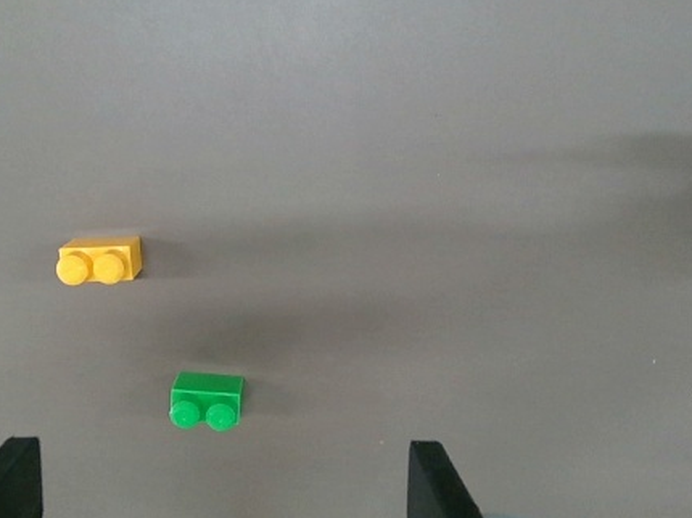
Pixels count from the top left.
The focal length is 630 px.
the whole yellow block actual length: 6.8 cm
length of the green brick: 6.4 cm
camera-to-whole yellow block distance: 52.1 cm
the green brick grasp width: 4.4 cm
